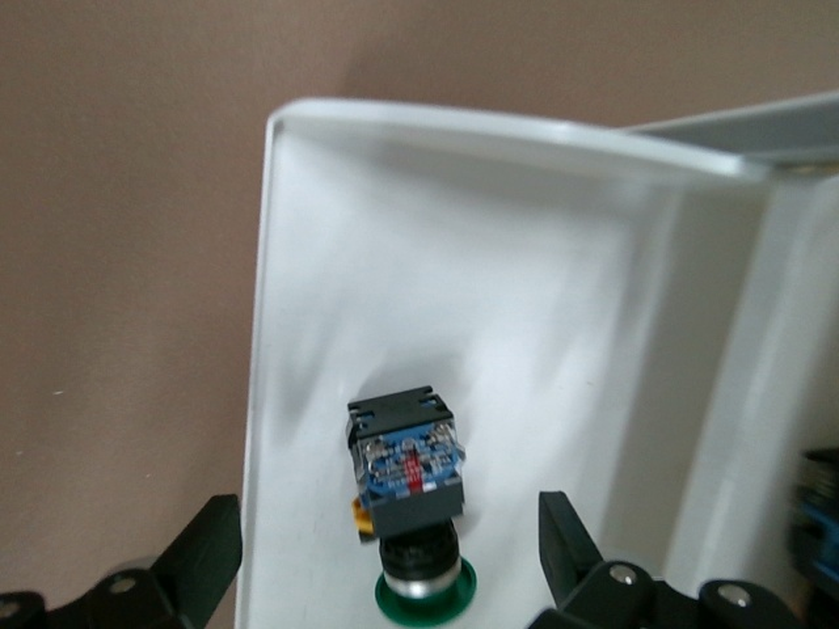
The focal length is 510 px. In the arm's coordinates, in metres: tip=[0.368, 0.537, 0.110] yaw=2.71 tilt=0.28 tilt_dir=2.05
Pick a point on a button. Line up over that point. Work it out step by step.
Button: pixel (408, 492)
Where the gripper would land: (386, 490)
Gap right in the picture: about 0.008 m
Gap up in the picture: about -0.002 m
Picture right, in the arm's axes = (cos(yaw), sin(yaw)) = (cos(2.71), sin(2.71)) = (-0.908, 0.418)
Picture up, in the arm's axes = (-sin(yaw), cos(yaw)) = (-0.418, -0.908)
Move = gap right * picture right + gap up * picture up = 0.008 * (-0.908, 0.418) + (-0.002) * (-0.418, -0.908) = (-0.006, 0.005) m
New position = tip + move = (0.368, 0.537) + (-0.006, 0.005) = (0.362, 0.542) m
Distance to move = sqrt((-0.006)^2 + 0.005^2) = 0.008 m
Lined up to begin with (within 0.02 m)? 0.008 < 0.02, so yes
